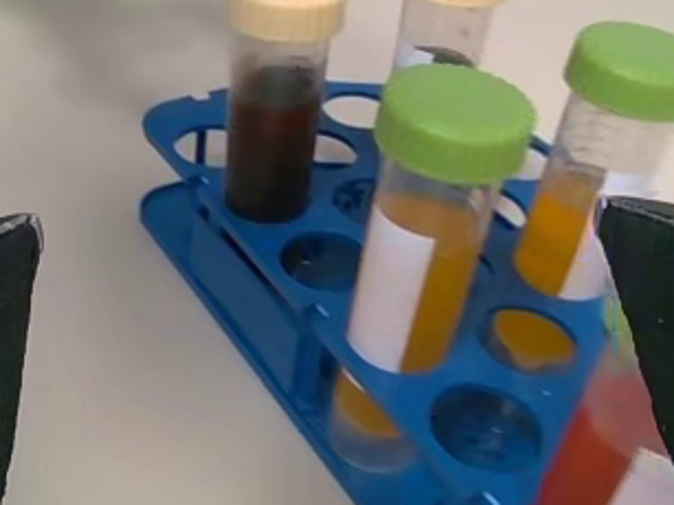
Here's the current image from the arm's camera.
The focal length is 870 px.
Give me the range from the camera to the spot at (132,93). 15.6 inches.
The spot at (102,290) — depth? 11.6 inches.
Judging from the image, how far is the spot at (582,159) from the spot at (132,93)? 9.1 inches.
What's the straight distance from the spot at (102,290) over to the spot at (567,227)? 6.1 inches.
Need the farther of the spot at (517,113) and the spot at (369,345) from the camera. The spot at (369,345).
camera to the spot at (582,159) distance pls 9.3 inches.
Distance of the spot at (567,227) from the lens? 9.7 inches.
